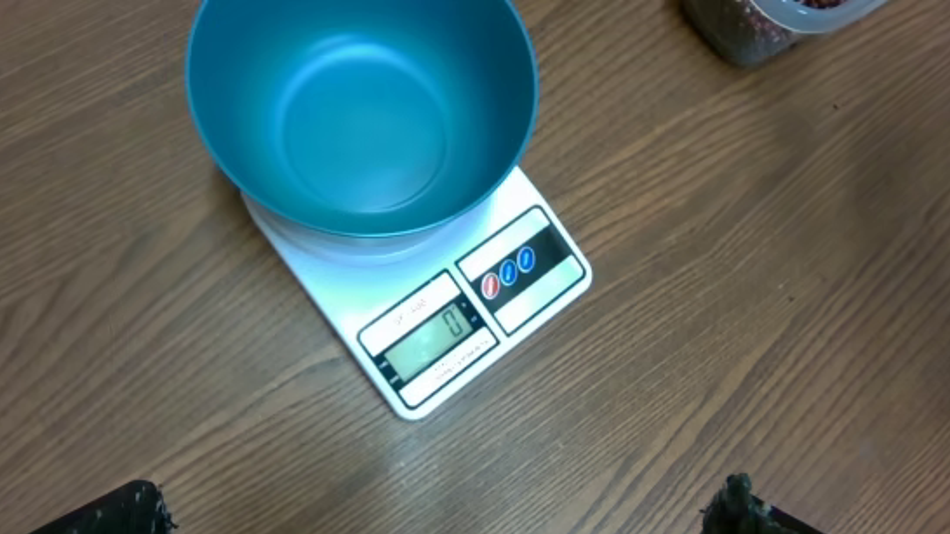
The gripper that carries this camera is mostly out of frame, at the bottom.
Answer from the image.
The forward distance from the fingertips along the tool axis to the blue bowl at (362, 96) is 27.9 cm.
Centering the claw on the blue bowl at (362, 96) means moving it 4.7 cm left and 4.2 cm up.
Distance from the claw tips to the white scale at (432, 298) is estimated at 24.1 cm.
